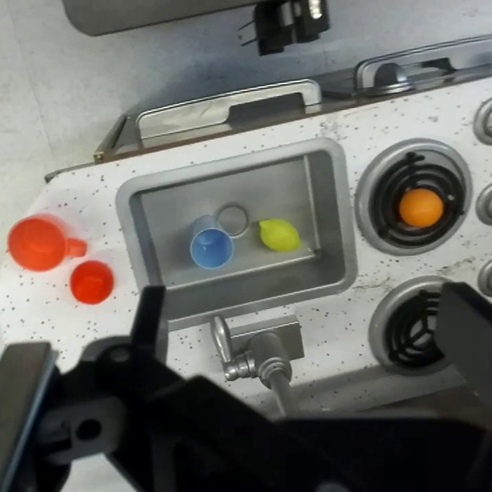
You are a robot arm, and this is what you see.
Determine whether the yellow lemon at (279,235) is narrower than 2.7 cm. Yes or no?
No
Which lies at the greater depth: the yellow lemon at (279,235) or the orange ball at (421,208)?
yellow lemon
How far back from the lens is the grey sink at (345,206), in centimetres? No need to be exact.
55
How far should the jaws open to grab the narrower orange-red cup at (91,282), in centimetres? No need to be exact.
5
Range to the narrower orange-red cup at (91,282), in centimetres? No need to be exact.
53
